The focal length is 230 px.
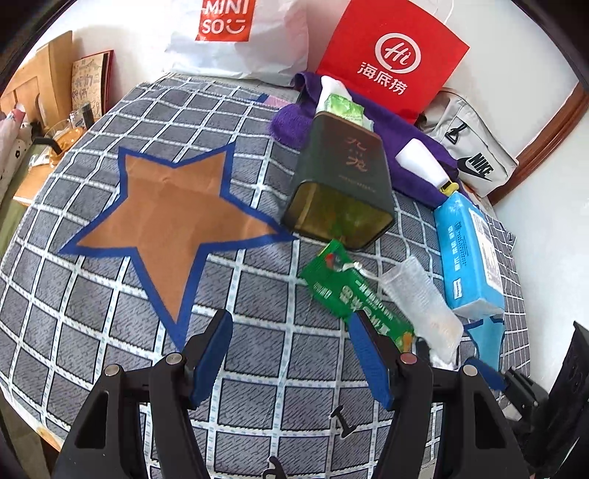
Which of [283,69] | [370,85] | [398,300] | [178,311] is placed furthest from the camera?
[370,85]

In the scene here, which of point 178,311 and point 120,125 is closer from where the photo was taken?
point 178,311

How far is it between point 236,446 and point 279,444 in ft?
0.099

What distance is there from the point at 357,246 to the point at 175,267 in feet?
0.506

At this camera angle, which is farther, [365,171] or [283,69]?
[283,69]

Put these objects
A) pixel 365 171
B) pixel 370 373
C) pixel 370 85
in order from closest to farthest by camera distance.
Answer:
pixel 370 373 < pixel 365 171 < pixel 370 85

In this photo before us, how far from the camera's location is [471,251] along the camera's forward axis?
20.3cm

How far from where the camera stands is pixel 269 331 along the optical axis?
0.494 ft

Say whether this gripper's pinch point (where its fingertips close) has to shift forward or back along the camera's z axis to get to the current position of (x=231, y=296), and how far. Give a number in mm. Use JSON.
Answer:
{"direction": "forward", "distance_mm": 22}

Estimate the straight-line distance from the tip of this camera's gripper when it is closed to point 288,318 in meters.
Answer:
0.031

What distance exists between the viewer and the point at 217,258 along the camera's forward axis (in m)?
0.162

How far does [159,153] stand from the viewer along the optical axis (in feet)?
0.600

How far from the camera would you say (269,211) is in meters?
0.195

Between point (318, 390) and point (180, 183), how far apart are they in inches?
8.00

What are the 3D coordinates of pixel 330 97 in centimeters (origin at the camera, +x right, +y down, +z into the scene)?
(5.3, -21.1, 24.5)

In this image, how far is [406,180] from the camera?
254 millimetres

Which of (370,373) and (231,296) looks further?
(231,296)

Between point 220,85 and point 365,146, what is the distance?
0.253 meters

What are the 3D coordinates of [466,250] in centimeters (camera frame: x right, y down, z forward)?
(20.9, -0.7, 21.1)

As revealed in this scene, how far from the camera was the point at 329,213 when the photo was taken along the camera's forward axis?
0.553ft

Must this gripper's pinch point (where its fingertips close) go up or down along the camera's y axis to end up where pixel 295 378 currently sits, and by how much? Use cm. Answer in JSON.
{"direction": "down", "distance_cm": 5.1}

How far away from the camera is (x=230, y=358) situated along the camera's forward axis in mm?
135

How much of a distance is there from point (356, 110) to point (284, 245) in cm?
21.7

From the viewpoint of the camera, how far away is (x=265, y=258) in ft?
0.578

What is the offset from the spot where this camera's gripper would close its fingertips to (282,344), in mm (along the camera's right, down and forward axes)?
(-6, 27, 19)

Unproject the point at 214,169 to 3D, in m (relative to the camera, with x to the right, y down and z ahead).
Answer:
(-0.073, -0.083, 0.196)

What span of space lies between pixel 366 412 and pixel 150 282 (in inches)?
7.66
